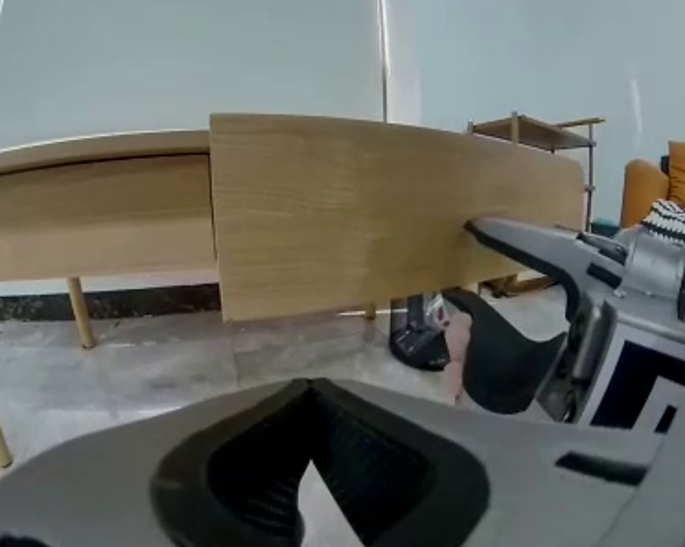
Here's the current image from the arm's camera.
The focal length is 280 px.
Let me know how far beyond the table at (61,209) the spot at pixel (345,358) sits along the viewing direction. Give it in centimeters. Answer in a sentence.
The additional distance from the camera to the spot at pixel (345,358), beyond the table at (61,209), is 48 centimeters.
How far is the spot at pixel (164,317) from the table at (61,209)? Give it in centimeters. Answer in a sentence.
Between the spot at pixel (164,317) and the table at (61,209), the distance is 69 centimeters.
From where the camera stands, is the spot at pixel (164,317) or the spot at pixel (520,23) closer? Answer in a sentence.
Comparing the spot at pixel (164,317) with the spot at pixel (520,23), the nearer to the camera is the spot at pixel (164,317).
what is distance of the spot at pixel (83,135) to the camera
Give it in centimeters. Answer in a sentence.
Seen from the camera, the spot at pixel (83,135) lies at a depth of 67 centimeters.
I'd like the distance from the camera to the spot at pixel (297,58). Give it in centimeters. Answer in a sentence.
In camera coordinates, the spot at pixel (297,58) has a depth of 91 centimeters.
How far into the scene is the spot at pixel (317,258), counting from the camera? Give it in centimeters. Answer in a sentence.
Seen from the camera, the spot at pixel (317,258) lies at a depth of 15 centimeters.
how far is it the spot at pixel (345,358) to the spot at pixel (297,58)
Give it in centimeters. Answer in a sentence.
The actual distance between the spot at pixel (345,358) and the spot at pixel (297,58) is close to 111 centimeters.
